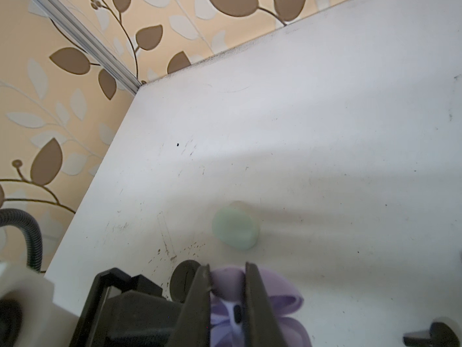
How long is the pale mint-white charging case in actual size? 6.0 centimeters.
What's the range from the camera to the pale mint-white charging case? 26.2 centimeters.
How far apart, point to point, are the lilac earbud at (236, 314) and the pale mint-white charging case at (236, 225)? 17.3 centimeters.
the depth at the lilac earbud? 9.0 centimeters.
